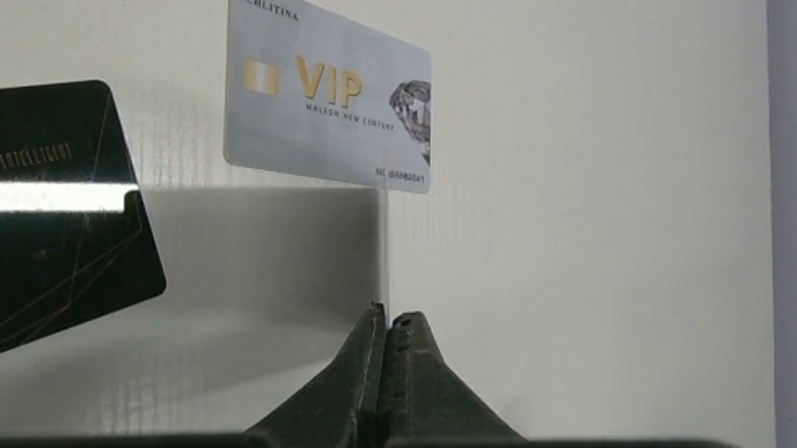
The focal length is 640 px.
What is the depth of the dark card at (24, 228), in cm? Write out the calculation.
Real span ≈ 5.5 cm
Endpoints: (12, 88), (34, 339)
Span in pixels = √((34 − 12)² + (339 − 88)²) = 252 px
Distance = focal length × real span / span in pixels = 640 × 5.5 / 252 = 14.0 cm
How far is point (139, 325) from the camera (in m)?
0.157
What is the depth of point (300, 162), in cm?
19.5
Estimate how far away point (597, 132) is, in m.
0.347
